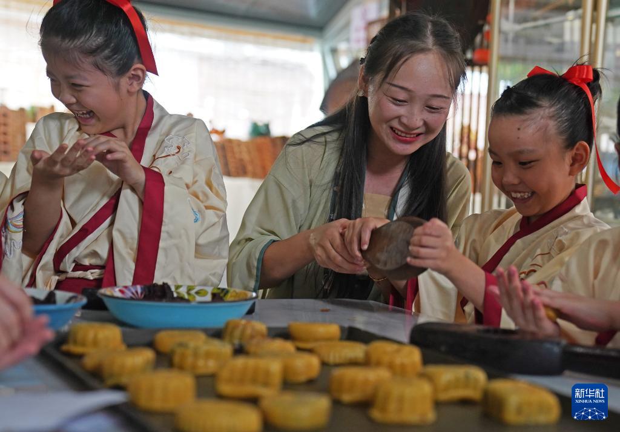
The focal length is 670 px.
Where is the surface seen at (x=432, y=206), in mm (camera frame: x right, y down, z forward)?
(375, -28, 2041)

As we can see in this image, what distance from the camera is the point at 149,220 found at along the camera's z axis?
5.32 feet

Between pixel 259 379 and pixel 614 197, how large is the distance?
2.47 metres

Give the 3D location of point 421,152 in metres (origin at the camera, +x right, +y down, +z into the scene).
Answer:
(0.34, -0.20, 2.07)

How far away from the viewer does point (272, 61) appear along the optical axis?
23.0 ft

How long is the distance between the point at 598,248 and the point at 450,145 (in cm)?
232

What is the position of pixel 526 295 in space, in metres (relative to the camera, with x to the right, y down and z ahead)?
(0.34, 0.13, 1.05)

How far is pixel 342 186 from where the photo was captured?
2.03m

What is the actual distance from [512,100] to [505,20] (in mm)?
1628

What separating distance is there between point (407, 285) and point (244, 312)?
604mm

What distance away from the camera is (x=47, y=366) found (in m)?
0.78

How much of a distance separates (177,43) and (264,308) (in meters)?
5.48

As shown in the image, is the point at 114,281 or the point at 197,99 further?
the point at 197,99

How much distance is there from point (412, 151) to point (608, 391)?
1165mm

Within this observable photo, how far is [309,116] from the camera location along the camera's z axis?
732 centimetres

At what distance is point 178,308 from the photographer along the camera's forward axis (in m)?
1.03

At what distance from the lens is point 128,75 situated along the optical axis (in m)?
1.77

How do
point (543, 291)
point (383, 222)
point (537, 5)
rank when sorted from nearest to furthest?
1. point (543, 291)
2. point (383, 222)
3. point (537, 5)

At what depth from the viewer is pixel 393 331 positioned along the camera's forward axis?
118cm

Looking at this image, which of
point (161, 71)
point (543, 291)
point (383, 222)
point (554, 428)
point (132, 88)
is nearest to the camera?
point (554, 428)

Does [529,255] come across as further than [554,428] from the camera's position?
Yes

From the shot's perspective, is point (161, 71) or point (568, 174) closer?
point (568, 174)

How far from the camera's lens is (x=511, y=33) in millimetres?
3162
